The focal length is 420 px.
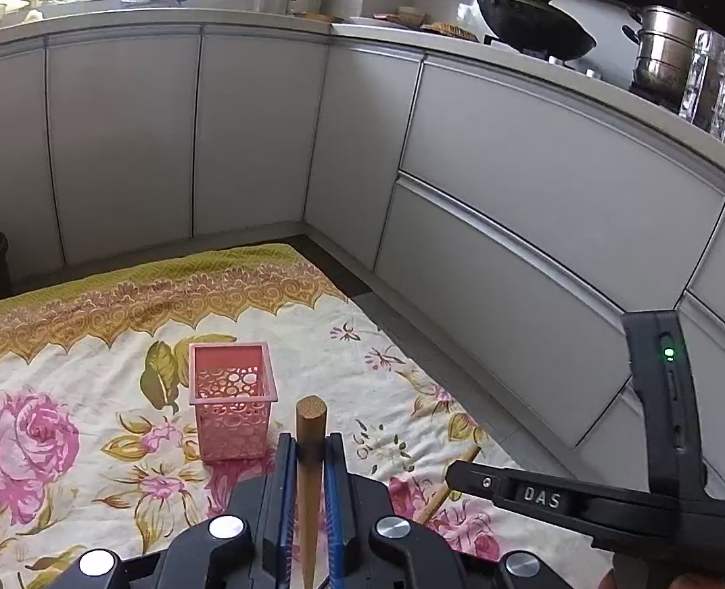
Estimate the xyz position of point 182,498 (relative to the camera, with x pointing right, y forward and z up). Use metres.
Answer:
(-0.168, 0.333, -0.191)

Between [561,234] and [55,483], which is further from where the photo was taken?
[561,234]

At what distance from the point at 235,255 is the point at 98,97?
59.2 centimetres

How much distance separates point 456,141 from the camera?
0.89 m

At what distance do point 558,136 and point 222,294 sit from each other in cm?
67.0

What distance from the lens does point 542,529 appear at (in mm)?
376

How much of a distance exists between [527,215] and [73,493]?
2.852 feet

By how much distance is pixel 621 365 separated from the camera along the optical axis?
685 millimetres

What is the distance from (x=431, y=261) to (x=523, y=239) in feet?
0.88

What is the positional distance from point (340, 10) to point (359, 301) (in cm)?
115.8

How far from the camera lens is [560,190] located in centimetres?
72.7

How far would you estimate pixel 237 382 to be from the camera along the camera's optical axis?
0.39 m

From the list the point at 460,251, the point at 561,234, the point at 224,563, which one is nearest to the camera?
the point at 224,563

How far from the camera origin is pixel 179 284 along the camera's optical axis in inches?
23.53

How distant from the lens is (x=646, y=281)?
24.58 inches

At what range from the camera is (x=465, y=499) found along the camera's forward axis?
1.313ft

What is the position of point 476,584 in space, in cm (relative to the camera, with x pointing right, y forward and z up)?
(2.3, 6.2, -5.2)

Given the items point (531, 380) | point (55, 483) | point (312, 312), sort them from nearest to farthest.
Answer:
1. point (55, 483)
2. point (312, 312)
3. point (531, 380)

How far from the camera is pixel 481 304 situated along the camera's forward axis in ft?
3.08

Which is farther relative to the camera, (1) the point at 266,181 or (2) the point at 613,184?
(1) the point at 266,181

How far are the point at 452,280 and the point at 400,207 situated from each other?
238mm

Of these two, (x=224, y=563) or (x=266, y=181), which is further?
(x=266, y=181)

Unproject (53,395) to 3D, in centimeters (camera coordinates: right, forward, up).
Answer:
(-35.3, 37.2, -10.7)
